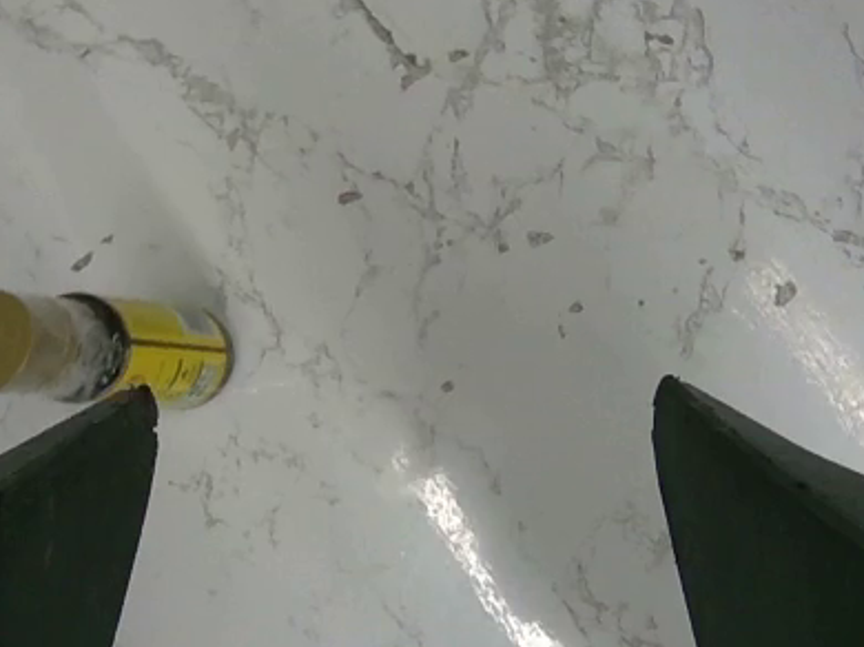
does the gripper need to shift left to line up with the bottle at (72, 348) yes
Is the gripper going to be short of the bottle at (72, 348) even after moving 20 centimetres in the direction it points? no
